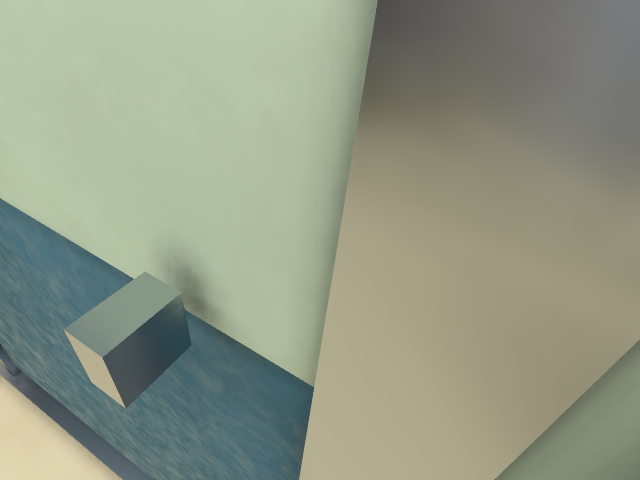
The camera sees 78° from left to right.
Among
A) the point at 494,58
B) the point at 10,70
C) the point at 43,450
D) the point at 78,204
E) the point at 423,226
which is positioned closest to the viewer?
the point at 494,58

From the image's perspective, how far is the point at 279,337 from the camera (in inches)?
12.56

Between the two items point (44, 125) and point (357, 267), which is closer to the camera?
point (357, 267)

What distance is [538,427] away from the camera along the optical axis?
203mm

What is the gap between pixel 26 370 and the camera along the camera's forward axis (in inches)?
50.29

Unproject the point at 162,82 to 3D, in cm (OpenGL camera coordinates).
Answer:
(-9.3, 9.3, -23.3)

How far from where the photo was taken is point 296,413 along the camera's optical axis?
1.363 feet

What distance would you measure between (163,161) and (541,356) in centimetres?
25.4

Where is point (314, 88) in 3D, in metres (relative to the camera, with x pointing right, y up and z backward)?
(-0.003, 0.071, -0.183)

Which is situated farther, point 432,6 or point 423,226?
point 423,226

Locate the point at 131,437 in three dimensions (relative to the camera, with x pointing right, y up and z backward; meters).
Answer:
(-0.461, -0.483, -0.962)

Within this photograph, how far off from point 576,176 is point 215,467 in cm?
76.5

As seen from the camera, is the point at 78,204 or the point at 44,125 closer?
the point at 44,125

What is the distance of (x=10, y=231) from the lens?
587 mm

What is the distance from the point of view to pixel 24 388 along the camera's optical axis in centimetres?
132.8

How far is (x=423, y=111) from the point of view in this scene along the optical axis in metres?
0.147

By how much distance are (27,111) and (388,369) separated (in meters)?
0.359

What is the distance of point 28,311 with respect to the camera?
80.8 centimetres

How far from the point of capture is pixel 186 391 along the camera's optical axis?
562 mm

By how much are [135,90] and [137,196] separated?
0.310ft

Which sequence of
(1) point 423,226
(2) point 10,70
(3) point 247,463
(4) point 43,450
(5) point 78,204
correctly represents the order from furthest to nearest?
(4) point 43,450 > (3) point 247,463 > (5) point 78,204 > (2) point 10,70 > (1) point 423,226

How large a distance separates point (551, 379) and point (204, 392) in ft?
1.490

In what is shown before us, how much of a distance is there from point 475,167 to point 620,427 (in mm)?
159
